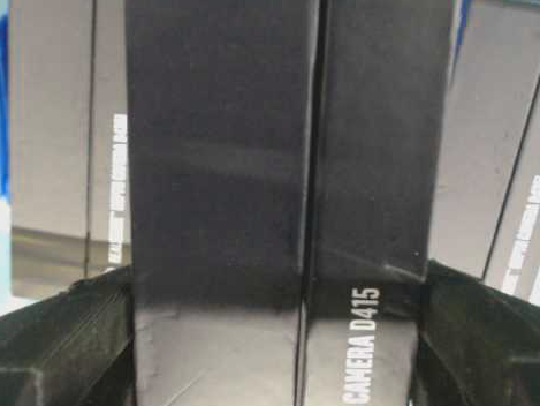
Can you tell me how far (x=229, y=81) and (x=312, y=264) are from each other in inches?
1.31

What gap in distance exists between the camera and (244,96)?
112mm

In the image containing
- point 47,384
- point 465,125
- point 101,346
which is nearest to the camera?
point 47,384

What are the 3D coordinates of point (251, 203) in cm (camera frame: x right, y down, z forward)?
(-0.3, 0.0, 11.9)

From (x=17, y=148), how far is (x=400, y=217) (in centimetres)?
20.0

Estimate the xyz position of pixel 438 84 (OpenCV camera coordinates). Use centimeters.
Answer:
(2.5, -1.8, 11.3)

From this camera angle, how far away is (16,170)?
28.6 cm

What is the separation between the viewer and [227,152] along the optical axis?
11.6 cm

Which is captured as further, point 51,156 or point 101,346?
point 51,156

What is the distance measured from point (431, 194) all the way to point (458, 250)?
0.179 metres

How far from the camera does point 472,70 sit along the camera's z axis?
265mm

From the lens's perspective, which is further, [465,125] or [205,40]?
[465,125]

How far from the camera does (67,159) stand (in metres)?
0.284

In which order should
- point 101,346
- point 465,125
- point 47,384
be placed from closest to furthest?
point 47,384 < point 101,346 < point 465,125

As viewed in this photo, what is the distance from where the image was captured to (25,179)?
287 millimetres

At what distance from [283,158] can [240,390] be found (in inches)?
1.78

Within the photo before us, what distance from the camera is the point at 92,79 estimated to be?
27.2cm

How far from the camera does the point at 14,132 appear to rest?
0.280m

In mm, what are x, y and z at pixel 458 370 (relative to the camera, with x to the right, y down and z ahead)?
(27, 24, 105)

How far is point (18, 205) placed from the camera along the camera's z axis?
11.47 inches

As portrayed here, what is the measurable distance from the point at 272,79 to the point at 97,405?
2.39 inches

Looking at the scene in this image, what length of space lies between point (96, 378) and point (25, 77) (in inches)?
7.37
